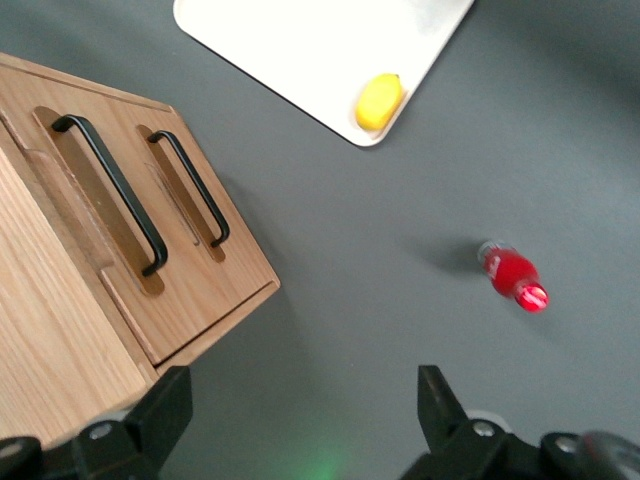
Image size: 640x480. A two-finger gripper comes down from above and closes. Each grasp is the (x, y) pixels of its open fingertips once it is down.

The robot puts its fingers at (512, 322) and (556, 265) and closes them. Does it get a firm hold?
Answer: Yes

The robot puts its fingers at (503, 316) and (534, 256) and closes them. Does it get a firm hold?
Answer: Yes

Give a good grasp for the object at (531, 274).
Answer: [[494, 300], [548, 267]]

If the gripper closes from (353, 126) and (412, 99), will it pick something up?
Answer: Yes

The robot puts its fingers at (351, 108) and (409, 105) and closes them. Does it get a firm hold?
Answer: Yes

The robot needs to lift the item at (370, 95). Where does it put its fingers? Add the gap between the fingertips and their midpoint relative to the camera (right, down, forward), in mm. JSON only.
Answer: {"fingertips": [[357, 92], [400, 119]], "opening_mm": 71, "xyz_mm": [76, -189, 540]}

